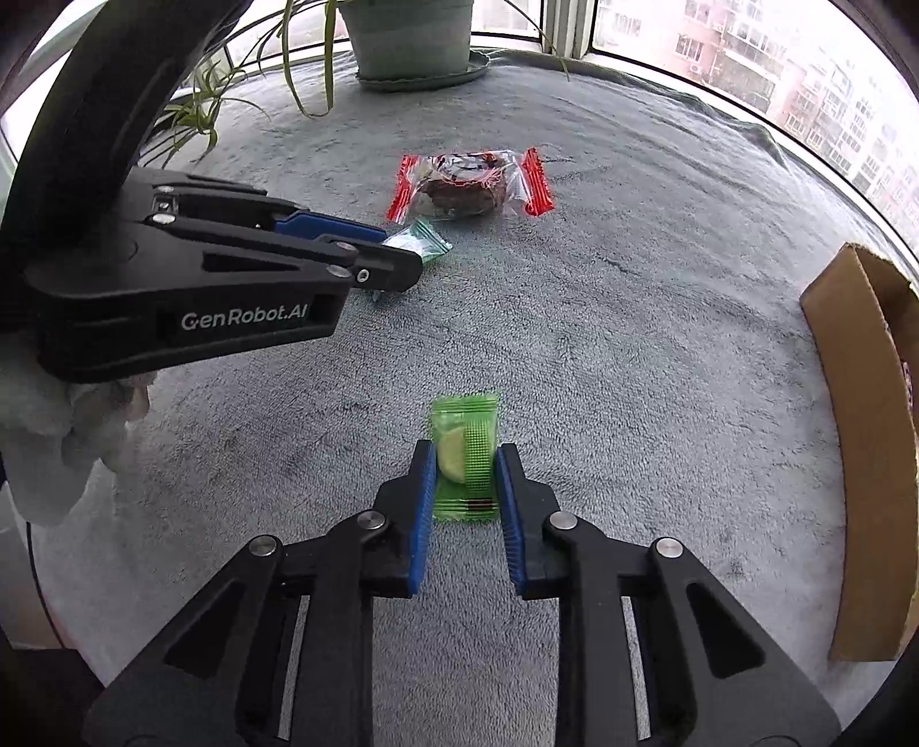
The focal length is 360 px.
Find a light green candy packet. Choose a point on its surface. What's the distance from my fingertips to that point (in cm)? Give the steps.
Where the fingertips would meet: at (464, 460), depth ~ 12.9 cm
Light green candy packet: at (467, 453), depth ~ 11.8 cm
Ahead = object depth - fingertip depth = 11.8 - 12.9 = -1.1 cm
Right of the fingertips ~ 0.1 cm
Down from the fingertips ~ -0.6 cm
Total distance = sqrt(ahead**2 + right**2 + down**2) = sqrt((-1.1)**2 + 0.1**2 + (-0.6)**2) = 1.3 cm
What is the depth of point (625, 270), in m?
0.166
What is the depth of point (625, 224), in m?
0.182
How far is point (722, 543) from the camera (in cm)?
10.5
